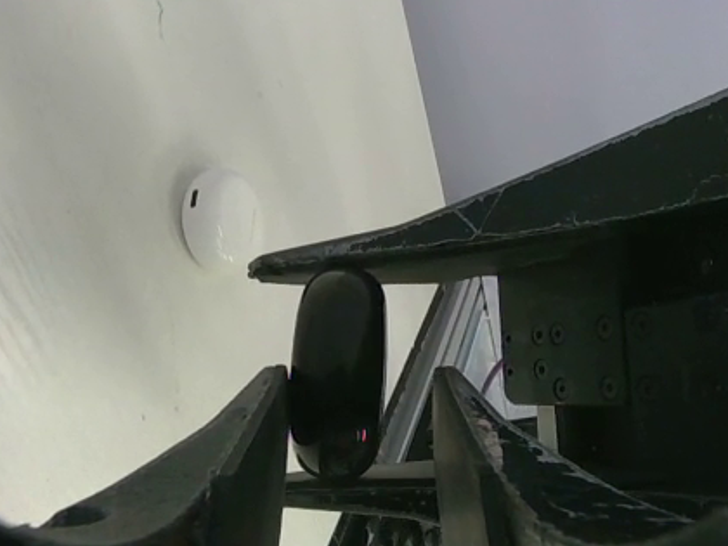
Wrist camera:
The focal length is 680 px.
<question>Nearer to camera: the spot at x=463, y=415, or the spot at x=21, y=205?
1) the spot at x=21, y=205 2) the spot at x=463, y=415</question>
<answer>2</answer>
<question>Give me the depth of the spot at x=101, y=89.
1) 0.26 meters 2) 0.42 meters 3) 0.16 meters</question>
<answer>1</answer>
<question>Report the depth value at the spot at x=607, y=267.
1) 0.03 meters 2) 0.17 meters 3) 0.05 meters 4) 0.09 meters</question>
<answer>2</answer>
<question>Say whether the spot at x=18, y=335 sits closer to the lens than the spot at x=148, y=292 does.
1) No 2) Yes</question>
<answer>2</answer>
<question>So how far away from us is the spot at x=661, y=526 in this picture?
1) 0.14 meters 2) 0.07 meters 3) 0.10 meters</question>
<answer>2</answer>
